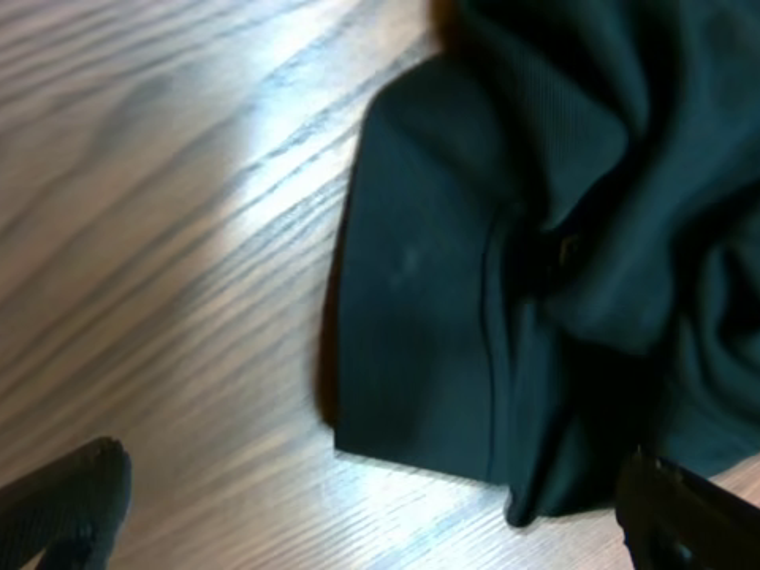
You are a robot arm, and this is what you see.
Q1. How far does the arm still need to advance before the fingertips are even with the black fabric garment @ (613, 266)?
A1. The black fabric garment @ (613, 266) is 7.6 centimeters ahead.

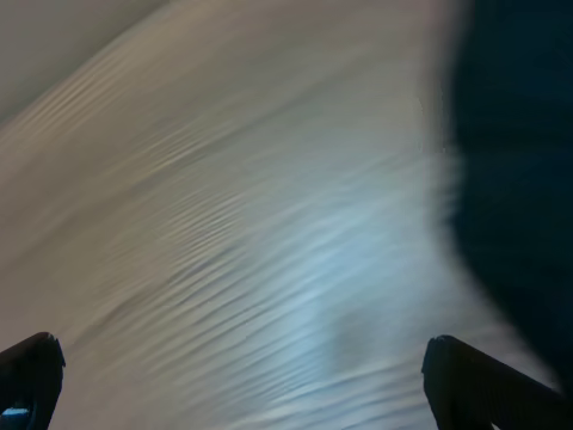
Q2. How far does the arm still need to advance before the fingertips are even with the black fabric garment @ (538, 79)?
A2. The black fabric garment @ (538, 79) is 19.6 centimeters ahead.

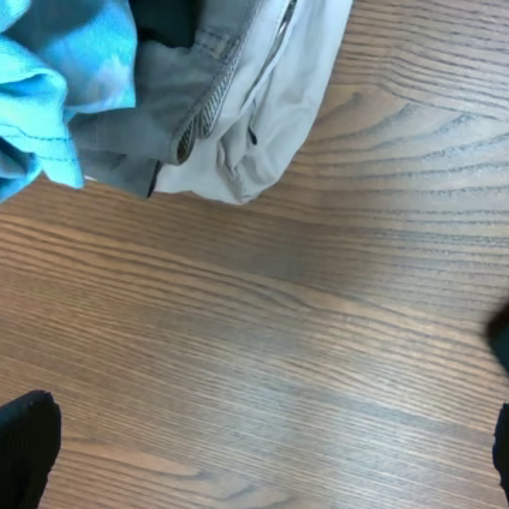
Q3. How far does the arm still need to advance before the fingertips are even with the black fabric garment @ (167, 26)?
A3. The black fabric garment @ (167, 26) is 11.9 centimeters ahead.

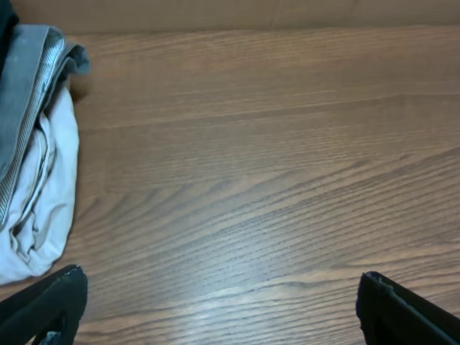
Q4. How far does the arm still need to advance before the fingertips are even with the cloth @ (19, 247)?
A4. The cloth @ (19, 247) is 14.7 centimeters ahead.

